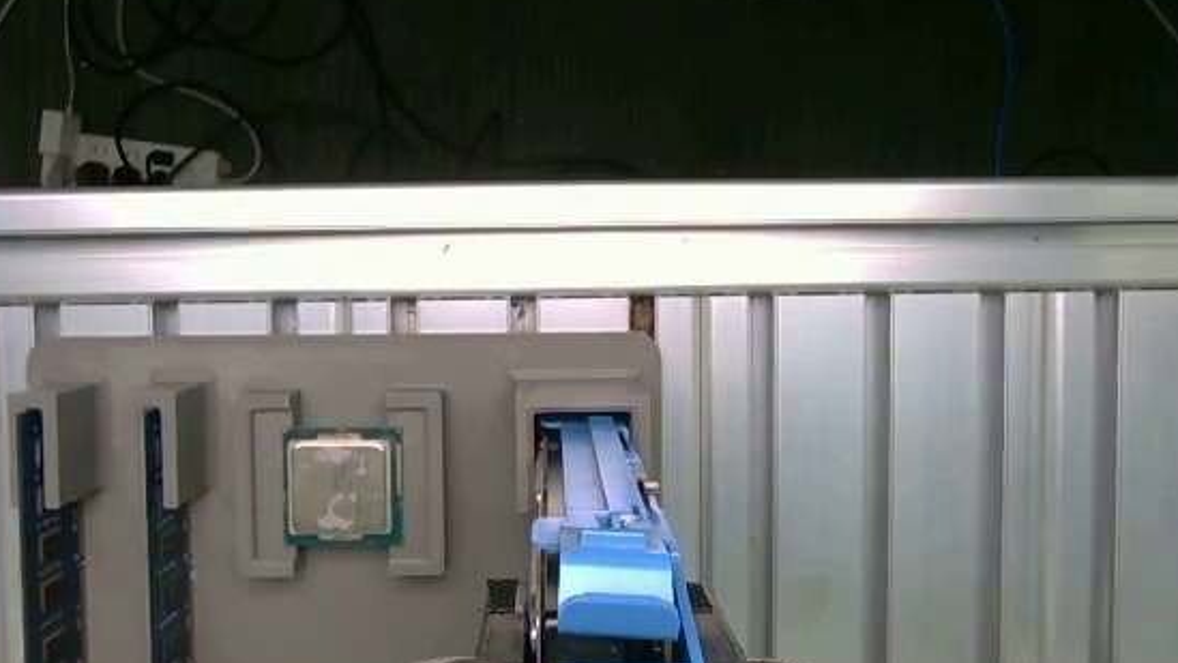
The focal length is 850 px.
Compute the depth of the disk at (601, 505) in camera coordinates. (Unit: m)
0.164 m, roughly.

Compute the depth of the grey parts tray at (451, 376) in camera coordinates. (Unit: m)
0.276 m, roughly.

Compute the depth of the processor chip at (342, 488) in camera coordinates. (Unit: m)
0.265 m, roughly.

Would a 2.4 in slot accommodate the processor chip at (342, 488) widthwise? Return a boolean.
True

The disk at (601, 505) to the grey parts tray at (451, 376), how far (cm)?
Roughly 12.1 cm in a straight line.

